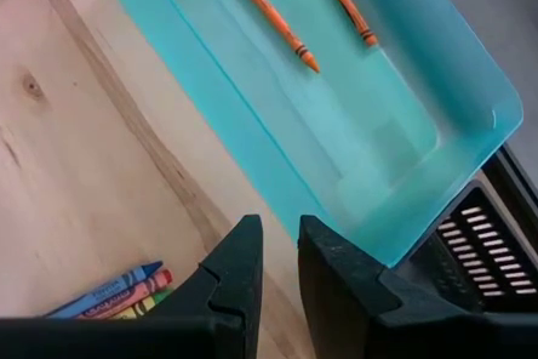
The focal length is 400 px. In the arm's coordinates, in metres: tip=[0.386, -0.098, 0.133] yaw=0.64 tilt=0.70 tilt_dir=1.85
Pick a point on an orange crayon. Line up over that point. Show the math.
Orange crayon: pixel (274, 17)
Where the gripper would land: (201, 263)
Offset right in the image: about 0.046 m
Offset up in the image: about 0.178 m
Image right, in the arm's axes = (cos(yaw), sin(yaw)) = (cos(0.64), sin(0.64)) = (0.802, 0.597)
Image up, in the arm's axes = (-sin(yaw), cos(yaw)) = (-0.597, 0.802)
Move = offset right * image right + offset up * image up = 0.046 * (0.802, 0.597) + 0.178 * (-0.597, 0.802) = (-0.069, 0.170) m
Goal = tip + move = (0.386, -0.098) + (-0.069, 0.170) = (0.317, 0.072) m
Distance to move = sqrt((-0.069)^2 + 0.170^2) = 0.183 m
Lined up already (within 0.02 m)? 0.183 >= 0.02, so no
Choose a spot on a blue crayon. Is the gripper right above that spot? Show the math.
Blue crayon: pixel (139, 274)
Where the gripper would land: (201, 263)
Offset right in the image: about -0.036 m
Offset up in the image: about -0.008 m
Image right, in the arm's axes = (cos(yaw), sin(yaw)) = (cos(0.64), sin(0.64)) = (0.802, 0.597)
Image up, in the arm's axes = (-sin(yaw), cos(yaw)) = (-0.597, 0.802)
Move = offset right * image right + offset up * image up = -0.036 * (0.802, 0.597) + (-0.008) * (-0.597, 0.802) = (-0.024, -0.028) m
Goal = tip + move = (0.386, -0.098) + (-0.024, -0.028) = (0.362, -0.126) m
Distance to move = sqrt((-0.024)^2 + (-0.028)^2) = 0.037 m
Lined up (within 0.02 m)? 0.037 >= 0.02, so no
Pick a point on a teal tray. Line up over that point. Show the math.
Teal tray: pixel (361, 141)
Where the gripper would land: (201, 263)
Offset right in the image: about 0.121 m
Offset up in the image: about 0.093 m
Image right, in the arm's axes = (cos(yaw), sin(yaw)) = (cos(0.64), sin(0.64)) = (0.802, 0.597)
Image up, in the arm's axes = (-sin(yaw), cos(yaw)) = (-0.597, 0.802)
Move = offset right * image right + offset up * image up = 0.121 * (0.802, 0.597) + 0.093 * (-0.597, 0.802) = (0.042, 0.147) m
Goal = tip + move = (0.386, -0.098) + (0.042, 0.147) = (0.428, 0.049) m
Distance to move = sqrt(0.042^2 + 0.147^2) = 0.153 m
Lined up already (within 0.02 m)? 0.153 >= 0.02, so no
